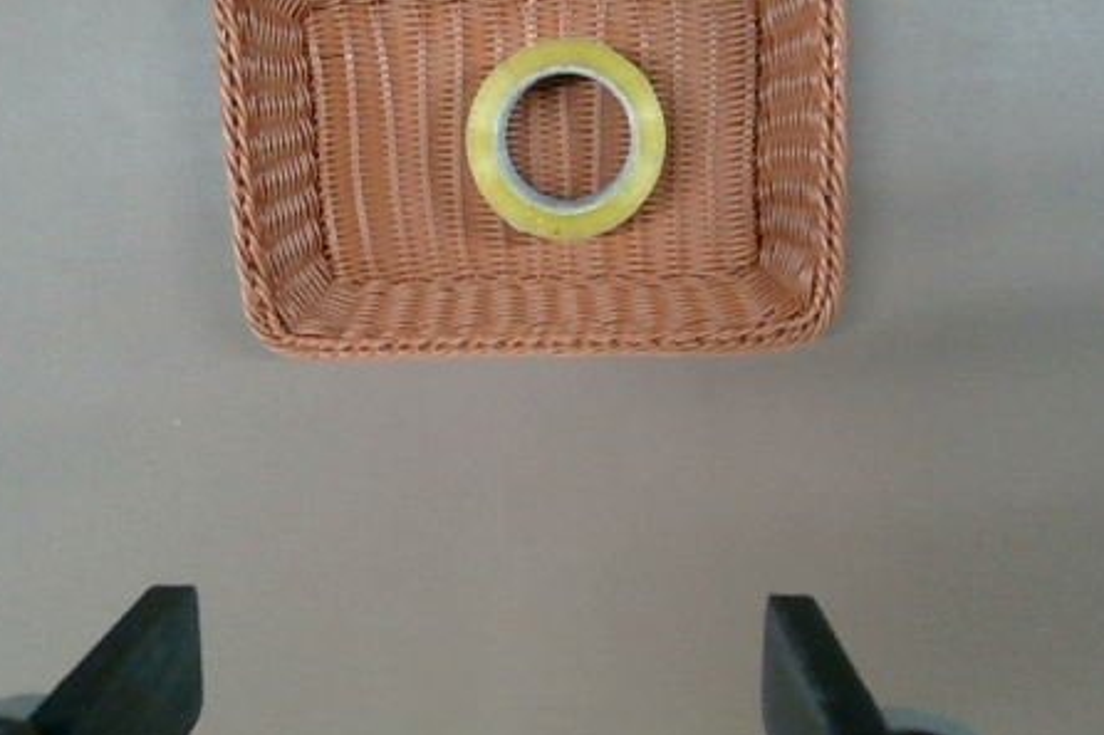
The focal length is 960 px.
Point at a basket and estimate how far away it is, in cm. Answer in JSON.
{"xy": [266, 154], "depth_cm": 56.6}
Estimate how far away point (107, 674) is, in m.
0.122
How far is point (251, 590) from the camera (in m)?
0.655
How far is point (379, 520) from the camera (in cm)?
64.4
